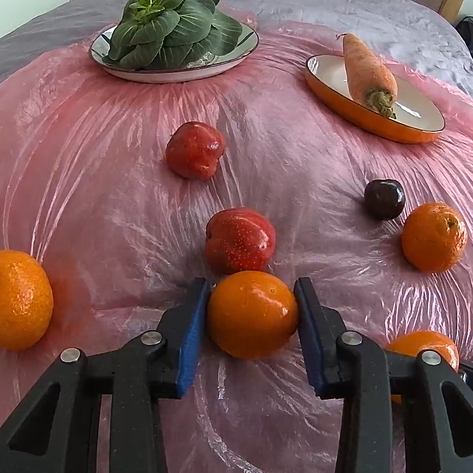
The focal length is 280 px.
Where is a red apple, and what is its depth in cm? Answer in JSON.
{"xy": [240, 240], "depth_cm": 11.8}
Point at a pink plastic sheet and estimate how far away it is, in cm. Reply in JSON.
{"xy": [113, 163], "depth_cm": 14.5}
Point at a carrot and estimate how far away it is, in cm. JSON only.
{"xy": [370, 75], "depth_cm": 21.6}
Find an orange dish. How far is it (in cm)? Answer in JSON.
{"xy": [368, 121], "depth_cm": 22.0}
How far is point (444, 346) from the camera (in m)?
0.094
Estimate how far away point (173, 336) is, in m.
0.079
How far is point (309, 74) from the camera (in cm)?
24.7
